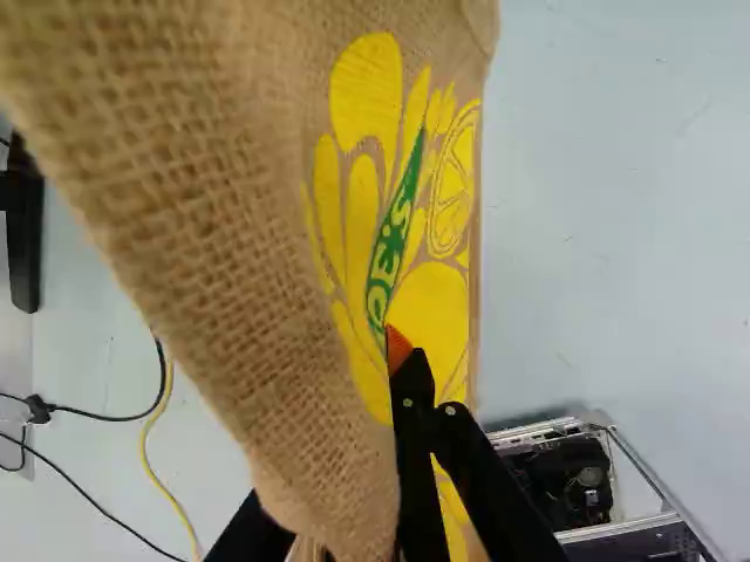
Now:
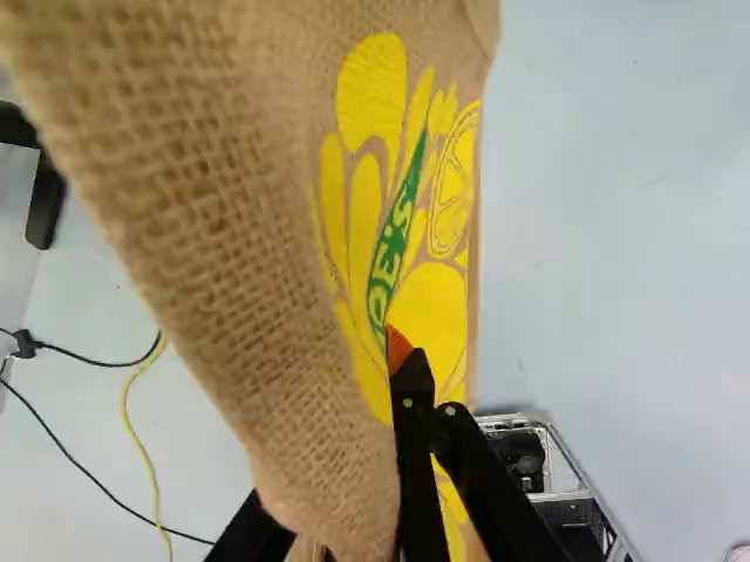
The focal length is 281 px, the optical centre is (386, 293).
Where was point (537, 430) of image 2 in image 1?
[595, 434]
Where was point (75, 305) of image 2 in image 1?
[77, 363]
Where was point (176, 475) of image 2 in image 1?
[210, 520]
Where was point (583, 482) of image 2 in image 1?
[664, 498]
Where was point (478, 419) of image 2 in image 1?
[523, 428]
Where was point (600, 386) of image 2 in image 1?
[663, 371]
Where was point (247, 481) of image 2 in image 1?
hidden
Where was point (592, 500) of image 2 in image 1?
[683, 524]
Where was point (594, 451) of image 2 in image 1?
[664, 444]
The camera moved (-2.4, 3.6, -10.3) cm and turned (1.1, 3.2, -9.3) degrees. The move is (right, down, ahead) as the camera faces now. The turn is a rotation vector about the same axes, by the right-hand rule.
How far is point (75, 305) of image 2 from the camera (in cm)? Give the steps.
Same point in image 1: (77, 363)
Lens distortion: too large to triangulate
Depth ≈ 94.2 cm
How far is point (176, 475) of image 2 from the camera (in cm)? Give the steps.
Same point in image 1: (210, 520)
Lens distortion: small
Corrected for the turn = (210, 520) rotated by (-1.1, -3.2, 9.3) degrees = (147, 504)
Disparity in x = 147 − 176 = -29 px
Pixels from centre = 147 − 386 = -239 px
Depth = (focal length × move right − pixels from centre × move ahead) ÷ disparity = (281 × (-2.4) − (-239) × (-10.3)) ÷ (-29) = (-674.4 − 2461.7) ÷ (-29) = -3136.1 ÷ (-29) = 108.1 cm
